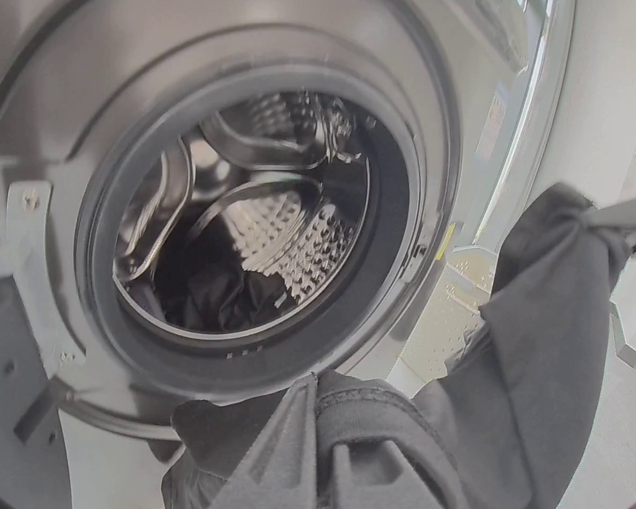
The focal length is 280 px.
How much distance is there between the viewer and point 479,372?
0.176 meters

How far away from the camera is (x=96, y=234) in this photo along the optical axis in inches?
5.15

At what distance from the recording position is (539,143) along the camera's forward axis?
66.52 inches

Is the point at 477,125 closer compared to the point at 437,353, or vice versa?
the point at 477,125

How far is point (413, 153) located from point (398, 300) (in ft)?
0.715

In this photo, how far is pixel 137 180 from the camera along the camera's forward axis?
0.131m

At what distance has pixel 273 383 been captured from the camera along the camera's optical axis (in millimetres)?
302

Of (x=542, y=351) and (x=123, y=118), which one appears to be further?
(x=542, y=351)

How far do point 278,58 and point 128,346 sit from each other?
0.221m

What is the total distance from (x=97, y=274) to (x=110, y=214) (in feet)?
0.130

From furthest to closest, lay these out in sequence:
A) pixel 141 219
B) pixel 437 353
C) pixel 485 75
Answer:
pixel 437 353
pixel 141 219
pixel 485 75

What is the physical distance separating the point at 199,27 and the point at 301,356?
1.087ft

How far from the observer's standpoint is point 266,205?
53.7cm

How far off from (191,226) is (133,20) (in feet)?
1.290

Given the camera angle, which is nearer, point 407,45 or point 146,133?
point 146,133

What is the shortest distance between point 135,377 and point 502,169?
2.295m

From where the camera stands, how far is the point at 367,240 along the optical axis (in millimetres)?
371

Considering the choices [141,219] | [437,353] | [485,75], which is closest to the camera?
[485,75]

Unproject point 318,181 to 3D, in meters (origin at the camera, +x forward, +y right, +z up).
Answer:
(0.581, 0.002, 0.156)

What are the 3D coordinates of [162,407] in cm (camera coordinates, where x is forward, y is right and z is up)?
(22.3, -14.5, -14.5)

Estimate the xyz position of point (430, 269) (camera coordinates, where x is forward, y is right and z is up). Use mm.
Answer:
(387, 163, -23)

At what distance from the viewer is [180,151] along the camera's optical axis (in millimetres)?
382

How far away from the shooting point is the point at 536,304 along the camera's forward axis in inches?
6.48
